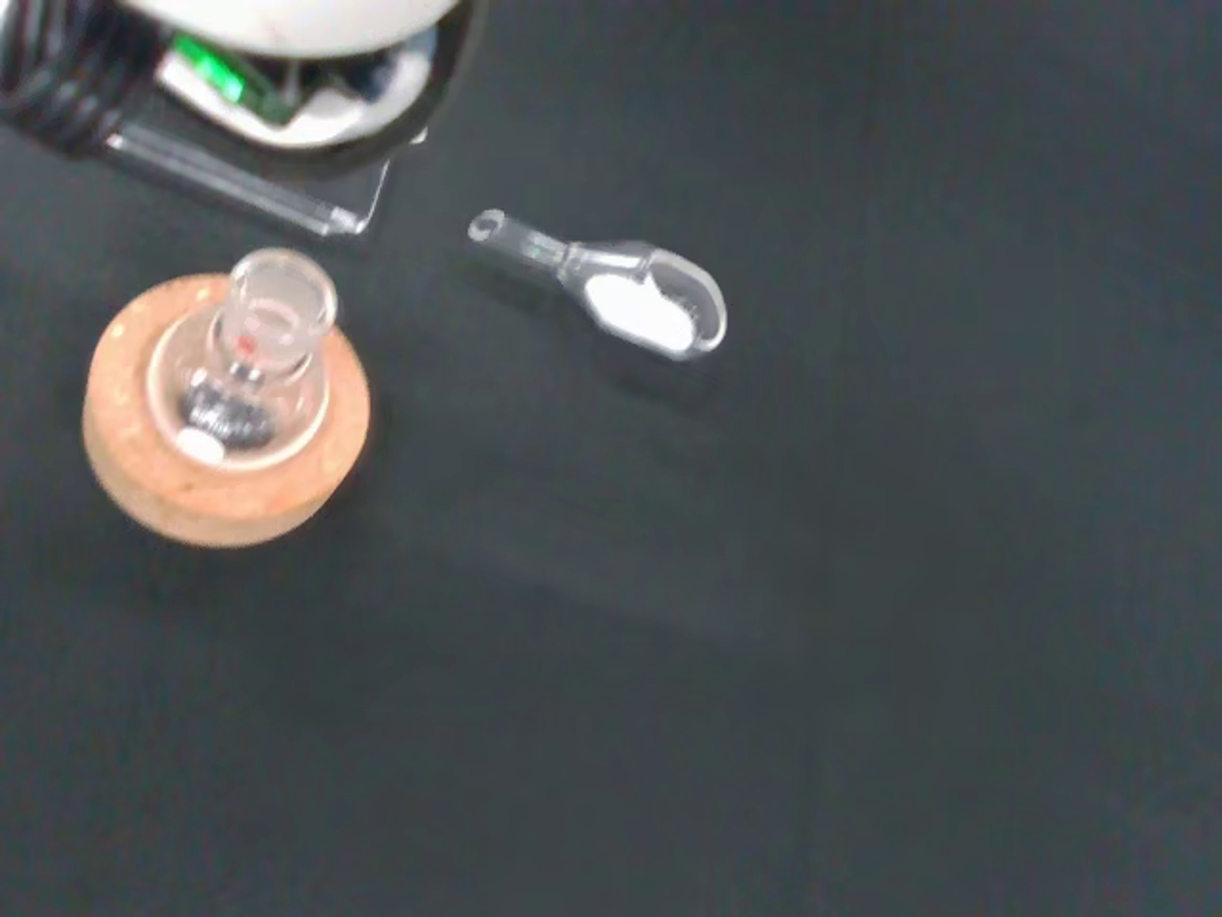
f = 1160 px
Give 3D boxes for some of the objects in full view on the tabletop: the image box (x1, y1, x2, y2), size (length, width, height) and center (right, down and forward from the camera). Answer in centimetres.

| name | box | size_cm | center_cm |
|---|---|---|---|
| clear glass weighing scoop | [147, 250, 338, 472] | [4.8, 3.8, 8.8] | [-10.5, -2.0, 33.0] |
| clear glass weighing scoop | [468, 210, 727, 361] | [10.4, 3.0, 2.3] | [-0.2, -6.8, 44.5] |

